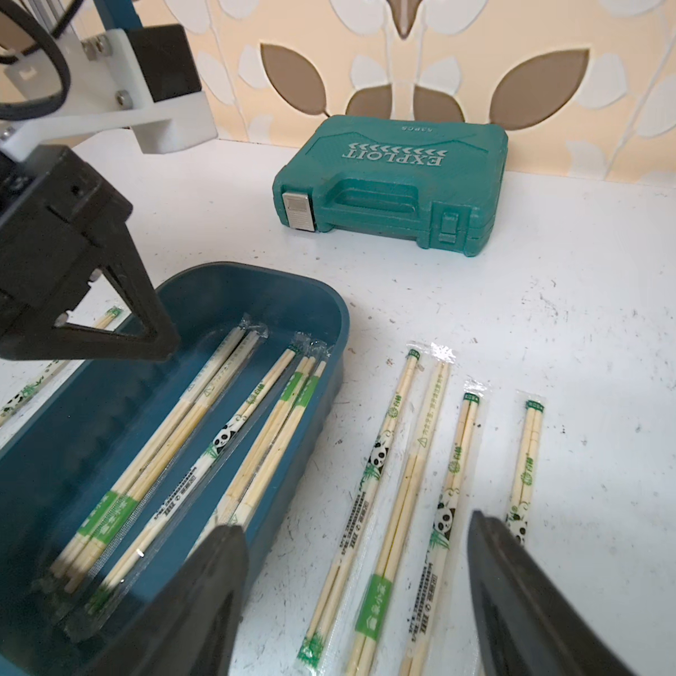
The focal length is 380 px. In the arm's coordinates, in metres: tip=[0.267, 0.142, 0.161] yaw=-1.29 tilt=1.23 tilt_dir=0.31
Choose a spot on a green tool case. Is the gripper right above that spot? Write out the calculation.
Green tool case: at (380, 177)
Spot straight below the gripper: (375, 641)
Offset right in the picture ≈ 0.023 m
Offset up in the picture ≈ 0.372 m
Picture right, in the arm's axes = (cos(yaw), sin(yaw)) = (cos(-1.29), sin(-1.29)) = (0.277, -0.961)
Picture up, in the arm's axes = (-sin(yaw), cos(yaw)) = (0.961, 0.277)
Move = offset right * picture right + offset up * picture up = 0.023 * (0.277, -0.961) + 0.372 * (0.961, 0.277) = (0.364, 0.081) m
New position = tip + move = (0.267, 0.142) + (0.364, 0.081) = (0.631, 0.223) m
Distance to move = sqrt(0.364^2 + 0.081^2) = 0.373 m
Lined up (within 0.02 m)? 0.373 >= 0.02, so no
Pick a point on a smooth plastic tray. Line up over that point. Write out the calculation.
Smooth plastic tray: at (16, 517)
Spot straight below the gripper: (375, 641)
Offset right in the picture ≈ -0.216 m
Offset up in the picture ≈ 0.053 m
Picture right, in the arm's axes = (cos(yaw), sin(yaw)) = (cos(-1.29), sin(-1.29)) = (0.277, -0.961)
Picture up, in the arm's axes = (-sin(yaw), cos(yaw)) = (0.961, 0.277)
Move = offset right * picture right + offset up * picture up = -0.216 * (0.277, -0.961) + 0.053 * (0.961, 0.277) = (-0.009, 0.222) m
New position = tip + move = (0.267, 0.142) + (-0.009, 0.222) = (0.258, 0.364) m
Distance to move = sqrt((-0.009)^2 + 0.222^2) = 0.222 m
Already lined up (within 0.02 m)? 0.222 >= 0.02, so no
